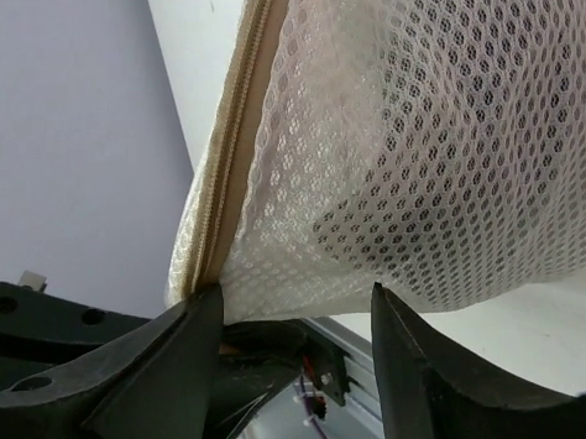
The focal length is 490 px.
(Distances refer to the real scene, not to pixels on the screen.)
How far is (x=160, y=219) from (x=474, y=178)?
2.207ft

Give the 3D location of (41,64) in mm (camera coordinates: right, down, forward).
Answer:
(-343, -210, 657)

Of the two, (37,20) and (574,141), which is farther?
(37,20)

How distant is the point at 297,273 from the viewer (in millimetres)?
138

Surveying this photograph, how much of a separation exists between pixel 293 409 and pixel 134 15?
60.5 centimetres

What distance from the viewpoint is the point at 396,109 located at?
12.3cm

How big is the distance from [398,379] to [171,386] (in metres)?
0.046

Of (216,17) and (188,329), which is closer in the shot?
(188,329)

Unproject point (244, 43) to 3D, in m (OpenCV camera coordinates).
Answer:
(-0.011, -0.040, 0.111)

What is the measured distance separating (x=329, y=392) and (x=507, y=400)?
0.452 metres

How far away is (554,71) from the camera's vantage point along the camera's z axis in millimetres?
129

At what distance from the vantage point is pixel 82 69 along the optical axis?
679 mm

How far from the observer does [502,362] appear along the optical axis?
0.276 m

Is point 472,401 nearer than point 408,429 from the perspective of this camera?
Yes

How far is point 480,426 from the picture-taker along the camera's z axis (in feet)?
0.154

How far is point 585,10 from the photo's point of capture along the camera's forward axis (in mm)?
131

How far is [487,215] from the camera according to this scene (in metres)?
0.138

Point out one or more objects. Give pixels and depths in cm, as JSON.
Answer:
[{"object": "bag", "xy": [488, 104], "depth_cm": 12.5}]
